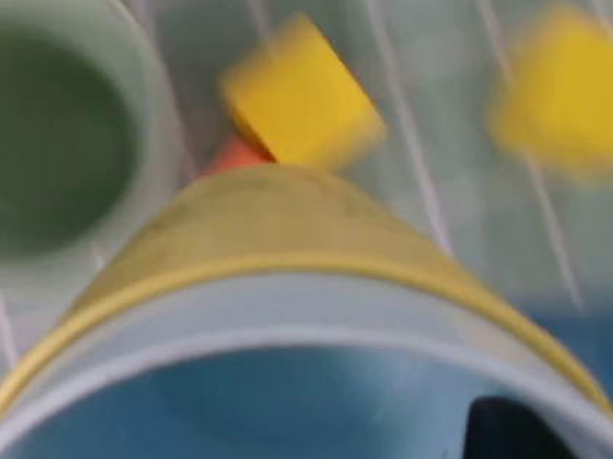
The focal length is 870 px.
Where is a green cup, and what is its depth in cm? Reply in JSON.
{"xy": [13, 122], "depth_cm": 31.3}
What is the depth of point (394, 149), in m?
0.328
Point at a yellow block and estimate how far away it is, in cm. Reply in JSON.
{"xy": [293, 97], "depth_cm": 30.0}
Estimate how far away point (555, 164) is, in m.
0.328
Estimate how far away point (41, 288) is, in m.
0.320
